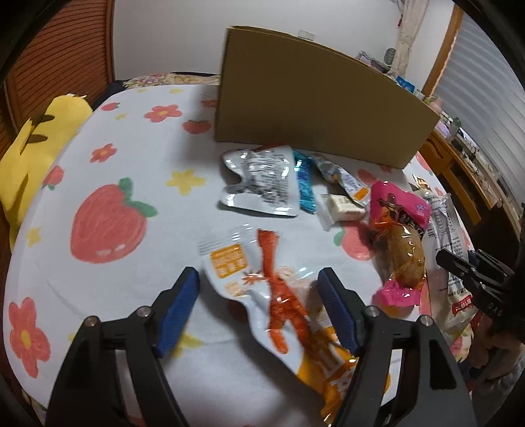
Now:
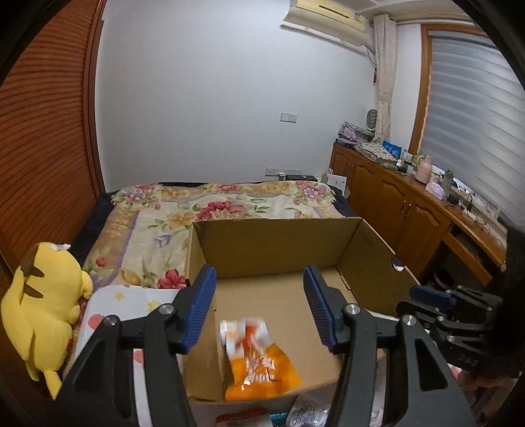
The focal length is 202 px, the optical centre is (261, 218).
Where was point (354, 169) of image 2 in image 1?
hidden
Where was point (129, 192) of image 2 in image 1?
[142, 78]
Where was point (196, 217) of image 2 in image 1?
hidden
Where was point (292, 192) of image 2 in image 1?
hidden
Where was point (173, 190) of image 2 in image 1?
[185, 77]
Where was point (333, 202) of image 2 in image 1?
hidden
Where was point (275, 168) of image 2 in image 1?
hidden
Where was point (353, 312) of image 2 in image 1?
on the gripper
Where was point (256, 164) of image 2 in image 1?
hidden
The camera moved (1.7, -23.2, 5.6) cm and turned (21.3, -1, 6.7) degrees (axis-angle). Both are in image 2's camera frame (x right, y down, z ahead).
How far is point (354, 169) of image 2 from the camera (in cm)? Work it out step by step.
Match in image 1: hidden, so can't triangulate
Depth by eye ≈ 180.4 cm
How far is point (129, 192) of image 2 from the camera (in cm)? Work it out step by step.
Match in image 1: (142, 78)
Lens distortion: too large to triangulate
Depth by eye ≈ 101.7 cm
